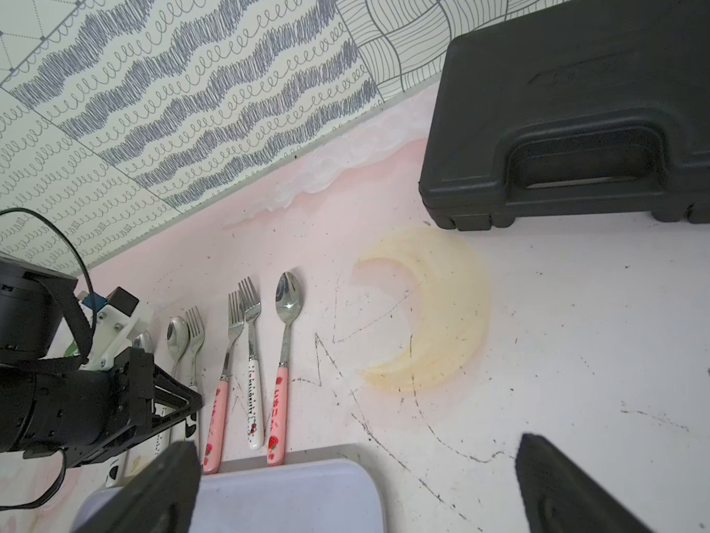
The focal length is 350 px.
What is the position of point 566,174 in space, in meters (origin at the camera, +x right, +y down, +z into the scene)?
(0.168, -0.068, 0.276)

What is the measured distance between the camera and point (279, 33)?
1.390 ft

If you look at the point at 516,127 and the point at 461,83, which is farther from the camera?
the point at 461,83

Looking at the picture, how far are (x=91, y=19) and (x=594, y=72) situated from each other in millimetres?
530

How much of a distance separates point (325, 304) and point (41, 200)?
0.584m

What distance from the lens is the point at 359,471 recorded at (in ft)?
0.905

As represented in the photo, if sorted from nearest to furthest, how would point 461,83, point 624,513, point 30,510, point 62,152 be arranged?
point 624,513
point 461,83
point 30,510
point 62,152

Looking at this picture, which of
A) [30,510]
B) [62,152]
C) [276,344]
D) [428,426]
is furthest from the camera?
[62,152]

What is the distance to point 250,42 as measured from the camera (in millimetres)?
431

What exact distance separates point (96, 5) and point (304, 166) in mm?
288

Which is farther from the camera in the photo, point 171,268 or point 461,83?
point 171,268

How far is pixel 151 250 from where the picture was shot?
0.610 metres

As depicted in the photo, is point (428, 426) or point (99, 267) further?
point (99, 267)

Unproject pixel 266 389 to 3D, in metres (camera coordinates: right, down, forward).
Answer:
(-0.091, 0.118, 0.362)

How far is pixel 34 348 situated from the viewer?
0.257 m

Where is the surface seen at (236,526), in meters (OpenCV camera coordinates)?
(-0.104, 0.211, 0.308)

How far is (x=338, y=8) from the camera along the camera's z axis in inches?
16.01

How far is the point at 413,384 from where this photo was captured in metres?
0.291

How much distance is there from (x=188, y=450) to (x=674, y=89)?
325mm

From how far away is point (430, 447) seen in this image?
0.264 metres

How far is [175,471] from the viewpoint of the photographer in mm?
86

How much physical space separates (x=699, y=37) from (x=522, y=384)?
250mm

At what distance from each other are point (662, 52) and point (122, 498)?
1.185ft
